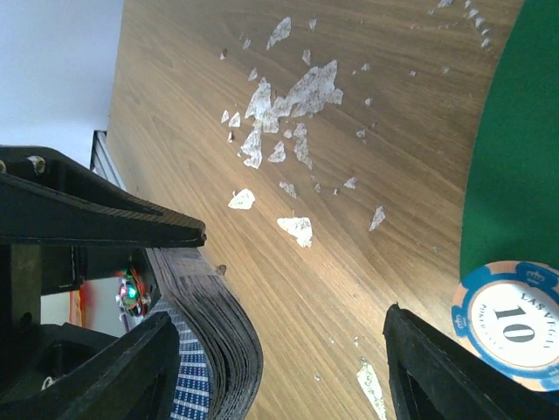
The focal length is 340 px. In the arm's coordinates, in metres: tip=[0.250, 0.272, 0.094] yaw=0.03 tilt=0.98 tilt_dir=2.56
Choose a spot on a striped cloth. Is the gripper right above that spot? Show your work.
Striped cloth: pixel (193, 391)
Spot straight below the gripper: (282, 329)
Offset right in the picture ≈ -0.009 m
Offset up in the picture ≈ -0.015 m
Picture right, in the arm's axes = (cos(yaw), sin(yaw)) = (cos(0.03), sin(0.03)) = (1.000, 0.030)
Picture up, in the arm's axes = (-sin(yaw), cos(yaw)) = (-0.030, 1.000)
Move = offset right × picture right + offset up × picture up = -0.009 × (1.000, 0.030) + (-0.015) × (-0.030, 1.000) = (-0.009, -0.015) m
New position = tip + move = (0.250, 0.272) + (-0.009, -0.015) = (0.241, 0.257) m
Length of the move = √((-0.009)² + (-0.015)²) = 0.017 m
Lined up (within 0.02 m)? 0.017 < 0.02, so yes
